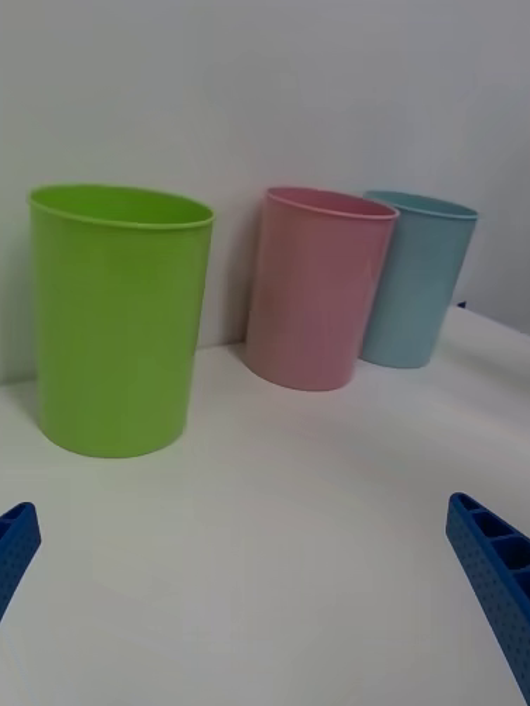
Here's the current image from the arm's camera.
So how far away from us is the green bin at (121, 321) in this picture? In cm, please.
That's 44.1 cm.

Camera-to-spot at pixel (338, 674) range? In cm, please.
33.8 cm or so.

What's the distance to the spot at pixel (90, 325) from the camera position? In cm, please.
Approximately 44.3 cm.

